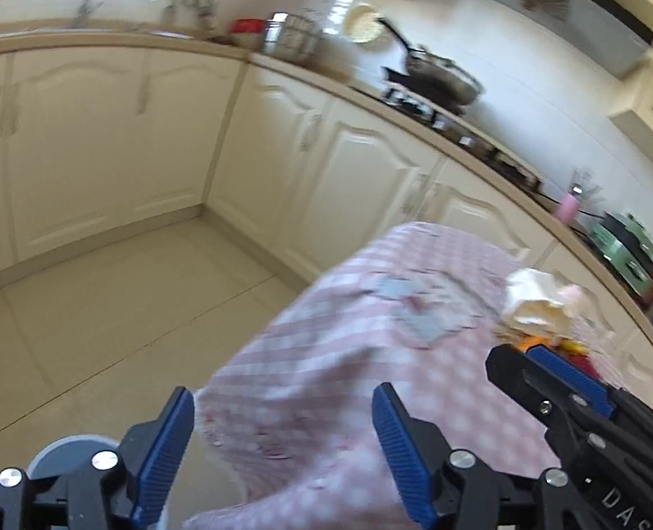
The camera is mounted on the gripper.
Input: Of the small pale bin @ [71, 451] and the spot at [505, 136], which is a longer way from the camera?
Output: The spot at [505, 136]
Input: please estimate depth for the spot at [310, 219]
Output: About 123.1cm
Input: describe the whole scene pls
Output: A kitchen seen at a tilt, with cream cabinets running around a corner under a beige countertop and a pan sitting on the stove. A pink and white checked cloth covers a surface in the foreground, with a crumpled white item and some colourful things at its far right side. Black gripper parts with blue pads show along the bottom, and the floor is pale tile.
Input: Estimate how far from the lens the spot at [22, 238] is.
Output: About 75.3cm
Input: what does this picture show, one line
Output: A tilted wrist-camera view of a cream kitchen with a pink checked cloth in front and black and blue gripper fingers at the bottom.
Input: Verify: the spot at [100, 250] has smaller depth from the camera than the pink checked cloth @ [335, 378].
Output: No
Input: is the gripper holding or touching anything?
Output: Nothing visible between the fingers
